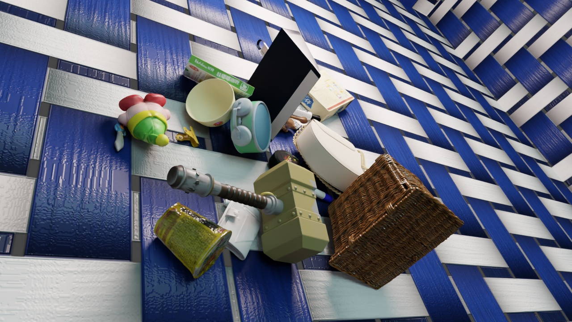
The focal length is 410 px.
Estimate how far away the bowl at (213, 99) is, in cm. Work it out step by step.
Endpoints: (185, 101), (235, 101)
True size: about 11.8 cm
Size in the image = 235 - 185 = 50 px
Distance = focal length * true size / size in the image = 410 * 11.8 / 50 = 96.8 cm
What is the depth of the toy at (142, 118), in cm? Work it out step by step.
Endpoints: (150, 93), (150, 144)
True size: about 10.3 cm
Size in the image = 144 - 93 = 51 px
Distance = focal length * true size / size in the image = 410 * 10.3 / 51 = 82.8 cm
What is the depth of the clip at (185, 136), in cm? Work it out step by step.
Endpoints: (175, 137), (196, 137)
True size: about 4.8 cm
Size in the image = 196 - 175 = 21 px
Distance = focal length * true size / size in the image = 410 * 4.8 / 21 = 93.7 cm
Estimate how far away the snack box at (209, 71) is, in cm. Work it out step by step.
Endpoints: (186, 64), (249, 97)
True size: about 17.8 cm
Size in the image = sqrt((249 - 186)^2 + (97 - 64)^2) = 71 px
Distance = focal length * true size / size in the image = 410 * 17.8 / 71 = 102.8 cm
